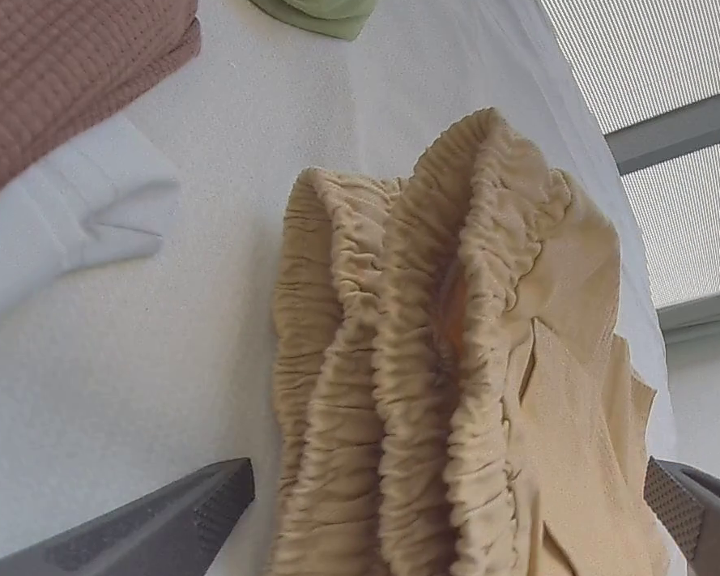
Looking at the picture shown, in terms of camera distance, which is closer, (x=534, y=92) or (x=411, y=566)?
(x=411, y=566)

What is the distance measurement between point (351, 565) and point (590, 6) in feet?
4.412

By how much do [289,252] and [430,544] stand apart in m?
0.069

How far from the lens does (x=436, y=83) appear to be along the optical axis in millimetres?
208

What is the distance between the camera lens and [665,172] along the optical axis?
119.6cm

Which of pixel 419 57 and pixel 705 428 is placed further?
pixel 705 428

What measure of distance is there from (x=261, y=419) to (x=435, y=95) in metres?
0.179

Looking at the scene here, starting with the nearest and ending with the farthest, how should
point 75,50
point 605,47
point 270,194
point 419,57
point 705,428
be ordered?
1. point 75,50
2. point 270,194
3. point 419,57
4. point 605,47
5. point 705,428

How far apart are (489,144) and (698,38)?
4.740 feet

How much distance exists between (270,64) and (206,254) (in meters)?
0.069

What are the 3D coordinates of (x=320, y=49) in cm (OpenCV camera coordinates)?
(-1.7, -8.8, 14.4)

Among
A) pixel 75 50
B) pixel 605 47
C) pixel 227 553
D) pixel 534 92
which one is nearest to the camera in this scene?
pixel 75 50

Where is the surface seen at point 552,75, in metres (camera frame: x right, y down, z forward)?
(0.289, -0.330, 0.555)

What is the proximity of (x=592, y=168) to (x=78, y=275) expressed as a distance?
73.1 cm

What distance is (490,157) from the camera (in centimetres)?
7.8

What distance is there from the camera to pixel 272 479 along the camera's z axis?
3.78 inches

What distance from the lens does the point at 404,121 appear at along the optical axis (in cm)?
17.7

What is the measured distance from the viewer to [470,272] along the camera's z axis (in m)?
0.074

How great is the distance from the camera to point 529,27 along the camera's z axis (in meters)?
0.545

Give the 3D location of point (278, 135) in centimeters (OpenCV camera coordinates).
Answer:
(-2.5, -4.5, 12.2)

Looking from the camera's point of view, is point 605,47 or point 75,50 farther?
point 605,47

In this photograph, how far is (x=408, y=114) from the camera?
0.180 meters

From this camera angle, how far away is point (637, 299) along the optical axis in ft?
2.316
